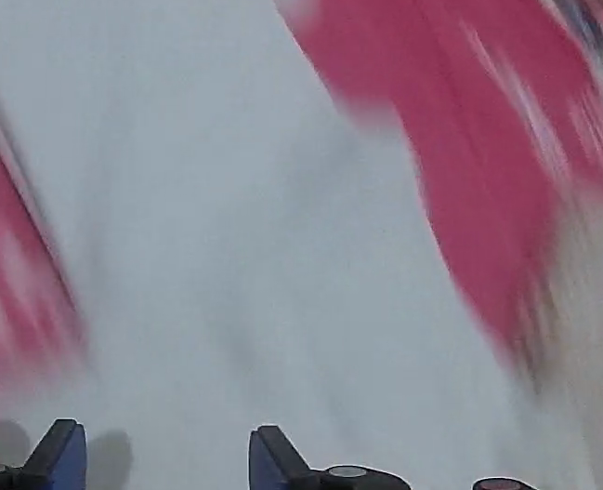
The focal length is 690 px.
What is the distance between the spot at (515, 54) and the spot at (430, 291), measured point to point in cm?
27.6 centimetres
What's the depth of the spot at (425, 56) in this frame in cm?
41.9 centimetres
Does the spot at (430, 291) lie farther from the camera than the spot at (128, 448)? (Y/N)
Y
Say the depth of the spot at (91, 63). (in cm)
22.7 centimetres
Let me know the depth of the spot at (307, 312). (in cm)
27.0 centimetres
